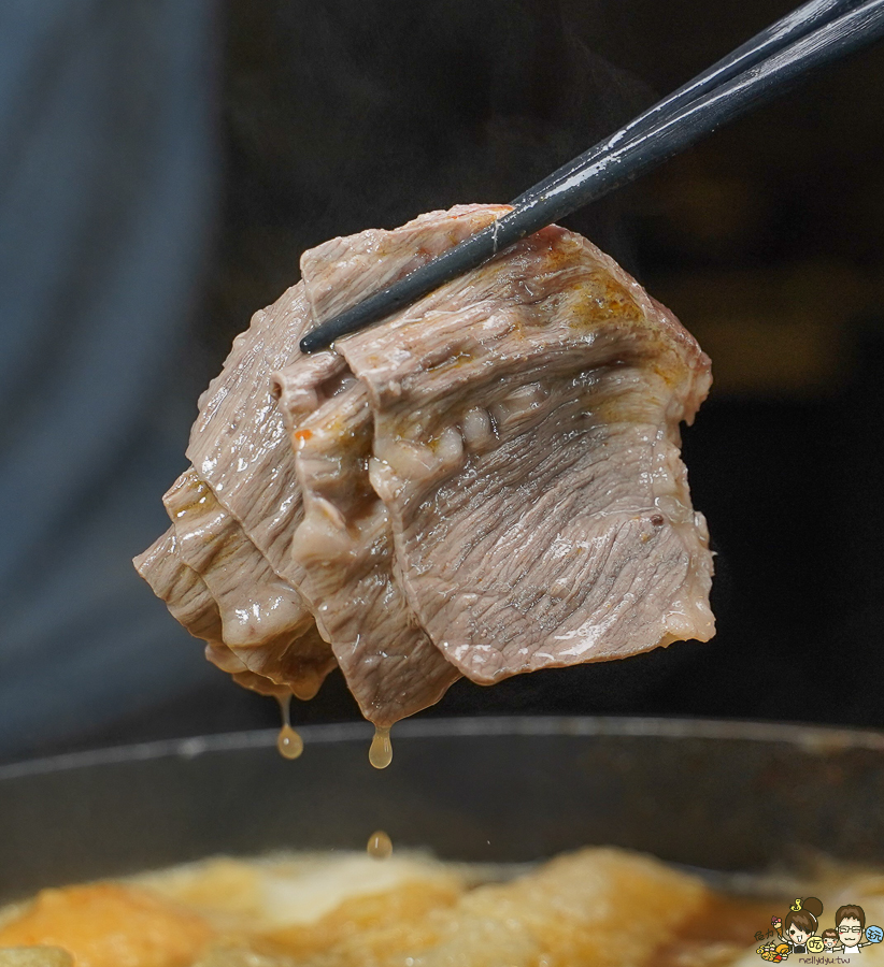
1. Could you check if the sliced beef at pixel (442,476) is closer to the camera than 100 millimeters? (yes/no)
No
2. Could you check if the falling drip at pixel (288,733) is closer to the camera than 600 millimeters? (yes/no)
Yes
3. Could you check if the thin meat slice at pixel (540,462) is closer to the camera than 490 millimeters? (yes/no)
Yes
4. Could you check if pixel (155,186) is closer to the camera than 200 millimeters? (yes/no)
No
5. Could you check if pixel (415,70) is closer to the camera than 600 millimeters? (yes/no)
Yes
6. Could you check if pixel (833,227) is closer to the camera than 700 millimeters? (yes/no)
Yes
